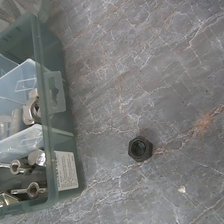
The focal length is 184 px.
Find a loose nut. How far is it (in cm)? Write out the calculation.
Pixel: (140, 149)
Endpoints: (128, 149), (152, 149)
Size in pixels = 152 - 128 = 24 px
True size ~ 2.3 cm
Depth = focal length * true size / size in pixels = 184 * 2.3 / 24 = 17.6 cm
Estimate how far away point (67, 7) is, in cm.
25.1
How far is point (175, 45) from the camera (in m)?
0.183
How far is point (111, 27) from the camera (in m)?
0.216
